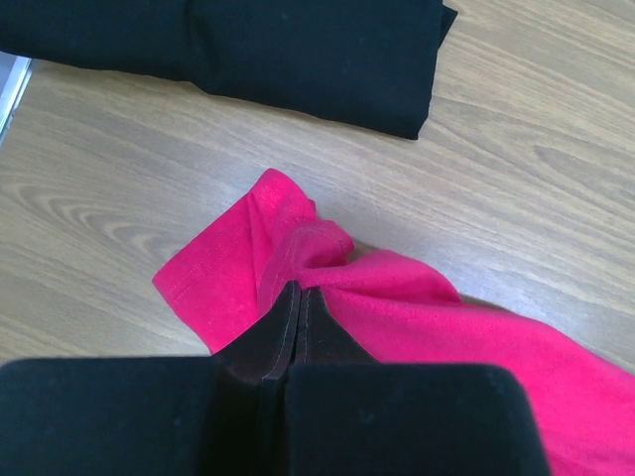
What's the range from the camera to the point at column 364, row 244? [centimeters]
About 27.9 cm from the camera.
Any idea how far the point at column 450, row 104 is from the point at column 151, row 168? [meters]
About 0.220 m apart.
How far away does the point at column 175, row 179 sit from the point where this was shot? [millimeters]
I'd say 276 mm.
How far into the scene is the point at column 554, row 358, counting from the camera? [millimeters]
Its depth is about 269 mm.
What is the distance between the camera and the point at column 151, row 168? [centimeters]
That's 27.5 cm.
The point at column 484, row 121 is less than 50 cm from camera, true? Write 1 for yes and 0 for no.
1
